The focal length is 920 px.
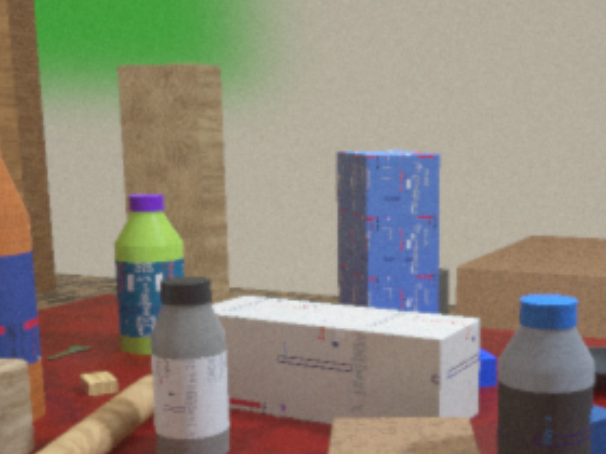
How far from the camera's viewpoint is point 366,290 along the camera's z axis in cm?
77.0

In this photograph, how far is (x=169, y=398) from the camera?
0.55 m

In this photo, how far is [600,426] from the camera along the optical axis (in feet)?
1.74

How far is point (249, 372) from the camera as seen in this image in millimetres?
642

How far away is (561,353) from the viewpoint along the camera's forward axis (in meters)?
0.46

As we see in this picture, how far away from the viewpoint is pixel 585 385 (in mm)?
458

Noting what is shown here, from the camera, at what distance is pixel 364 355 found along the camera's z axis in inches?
23.29

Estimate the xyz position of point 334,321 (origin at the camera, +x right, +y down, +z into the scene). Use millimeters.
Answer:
(21, 64, 620)

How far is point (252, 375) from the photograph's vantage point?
0.64 m

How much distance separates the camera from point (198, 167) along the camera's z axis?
2.96 m
